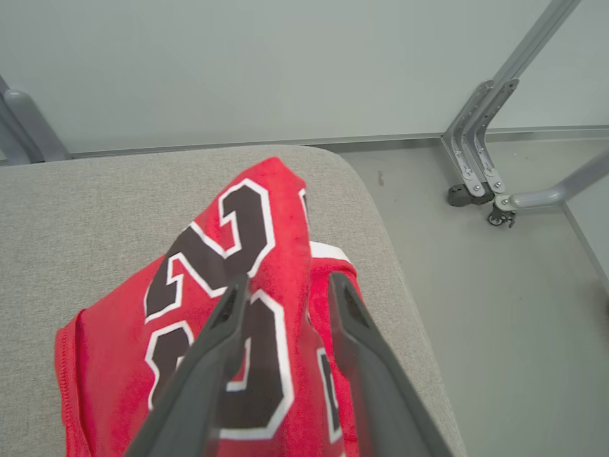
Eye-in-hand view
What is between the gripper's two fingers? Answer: red fabric with black and white shapes
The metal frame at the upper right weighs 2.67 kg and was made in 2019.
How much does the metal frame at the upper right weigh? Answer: The metal frame weighs 2.67 kg.
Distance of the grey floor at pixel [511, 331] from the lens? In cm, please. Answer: 74.2 centimetres
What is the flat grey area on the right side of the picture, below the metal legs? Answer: It is a smooth grey floor.
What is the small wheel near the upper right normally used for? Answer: letting the thing it is attached to roll
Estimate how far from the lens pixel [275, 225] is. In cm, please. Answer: 12.5 centimetres
